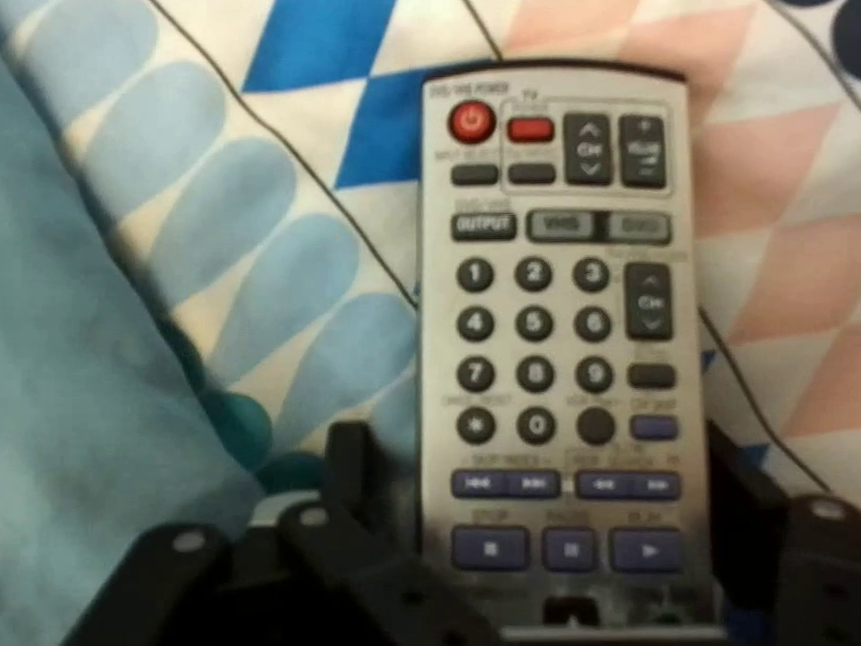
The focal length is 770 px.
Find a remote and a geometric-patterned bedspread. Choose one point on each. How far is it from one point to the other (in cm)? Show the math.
Remote: at (560, 388), depth: about 13.3 cm
Geometric-patterned bedspread: at (222, 84), depth: about 14.3 cm
Difference in the image plane: about 8.2 cm
Depth difference = 14.3 - 13.3 = 1.0 cm
Distance = sqrt(difference in the image plane^2 + depth difference^2) = sqrt(8.2^2 + 1.0^2) = 8.3 cm
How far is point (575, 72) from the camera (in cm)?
14.0
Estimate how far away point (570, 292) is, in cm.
13.4
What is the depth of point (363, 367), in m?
0.149
